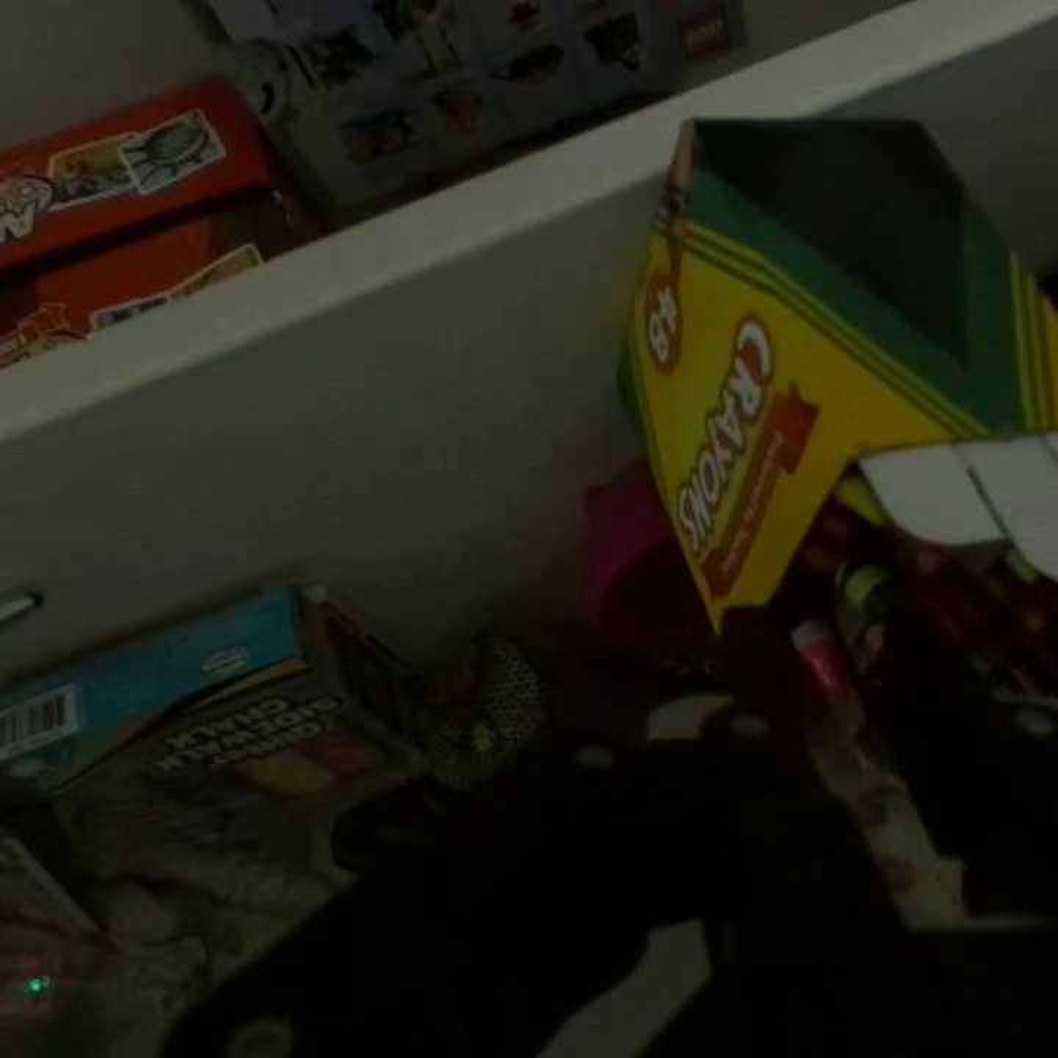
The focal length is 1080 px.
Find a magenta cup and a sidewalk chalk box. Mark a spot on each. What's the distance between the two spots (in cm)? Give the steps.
Magenta cup: at (628, 566), depth ~ 27.6 cm
Sidewalk chalk box: at (194, 722), depth ~ 27.7 cm
Gap in the image plane ~ 11.9 cm
Depth gap = 27.7 - 27.6 = 0.1 cm
Distance = sqrt(gap in the image plane**2 + depth gap**2) = sqrt(11.9**2 + 0.1**2) = 11.9 cm
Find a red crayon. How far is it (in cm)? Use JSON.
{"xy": [823, 667], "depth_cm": 20.5}
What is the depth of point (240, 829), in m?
0.339
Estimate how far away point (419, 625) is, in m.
0.321
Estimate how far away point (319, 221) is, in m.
0.452
